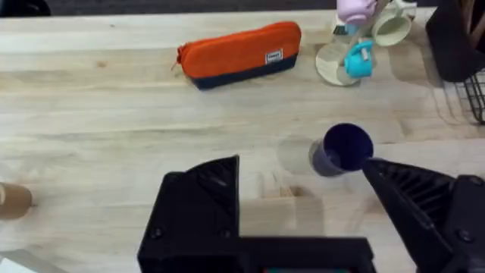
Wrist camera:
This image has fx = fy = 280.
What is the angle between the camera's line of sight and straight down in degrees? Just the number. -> 19
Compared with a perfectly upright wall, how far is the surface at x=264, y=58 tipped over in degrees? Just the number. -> 23
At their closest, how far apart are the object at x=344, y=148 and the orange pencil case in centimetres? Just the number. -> 16.7
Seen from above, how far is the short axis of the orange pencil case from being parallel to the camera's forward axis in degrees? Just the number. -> 14
